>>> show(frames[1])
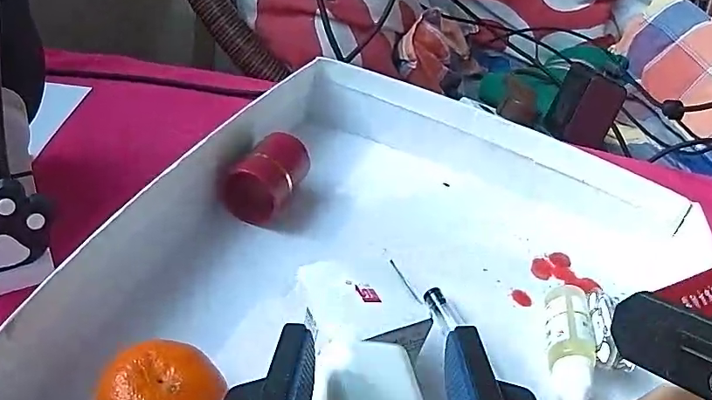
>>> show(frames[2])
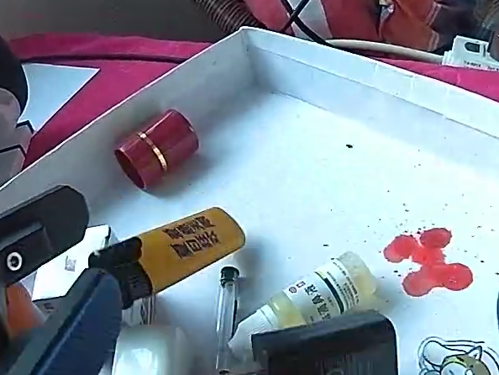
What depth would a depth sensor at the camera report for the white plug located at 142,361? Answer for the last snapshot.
about 16.8 centimetres
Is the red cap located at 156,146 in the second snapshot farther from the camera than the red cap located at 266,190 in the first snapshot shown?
yes
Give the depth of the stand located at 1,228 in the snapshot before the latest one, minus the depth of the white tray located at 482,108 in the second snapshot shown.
-7.0 centimetres
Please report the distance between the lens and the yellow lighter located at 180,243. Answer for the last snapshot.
about 19.4 centimetres
